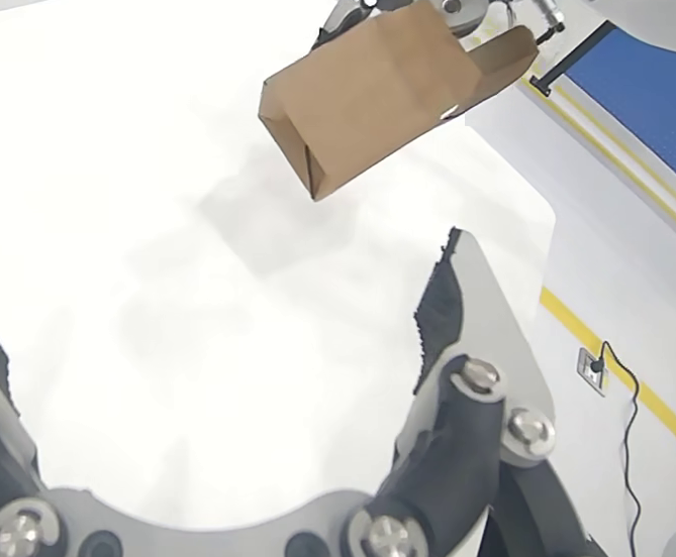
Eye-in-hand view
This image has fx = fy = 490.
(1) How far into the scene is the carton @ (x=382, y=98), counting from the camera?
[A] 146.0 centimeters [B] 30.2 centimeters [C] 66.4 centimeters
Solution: [B]
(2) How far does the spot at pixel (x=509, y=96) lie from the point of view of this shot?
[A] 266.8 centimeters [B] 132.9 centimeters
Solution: [A]
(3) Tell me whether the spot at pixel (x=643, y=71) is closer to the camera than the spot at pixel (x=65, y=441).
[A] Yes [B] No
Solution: [B]
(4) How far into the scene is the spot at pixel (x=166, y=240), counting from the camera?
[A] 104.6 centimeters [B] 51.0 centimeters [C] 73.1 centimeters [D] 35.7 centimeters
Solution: [D]
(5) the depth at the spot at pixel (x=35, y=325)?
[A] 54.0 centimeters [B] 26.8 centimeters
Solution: [B]
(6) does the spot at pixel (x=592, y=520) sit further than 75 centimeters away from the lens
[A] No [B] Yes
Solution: [B]
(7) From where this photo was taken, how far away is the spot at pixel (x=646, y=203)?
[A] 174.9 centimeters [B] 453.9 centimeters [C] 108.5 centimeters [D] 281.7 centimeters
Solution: [D]
